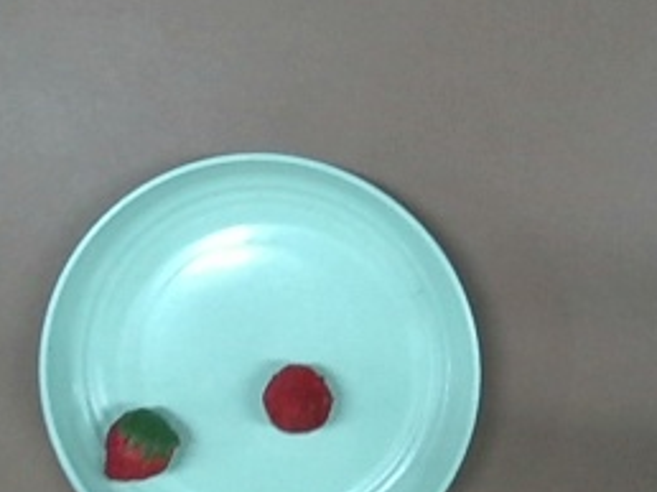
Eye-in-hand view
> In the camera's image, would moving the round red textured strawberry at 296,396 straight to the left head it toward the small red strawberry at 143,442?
Yes
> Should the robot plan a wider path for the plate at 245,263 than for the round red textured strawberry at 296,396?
Yes
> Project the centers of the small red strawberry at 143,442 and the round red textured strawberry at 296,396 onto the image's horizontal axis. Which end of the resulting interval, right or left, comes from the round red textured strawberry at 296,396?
Right
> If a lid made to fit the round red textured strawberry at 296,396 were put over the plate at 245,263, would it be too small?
Yes
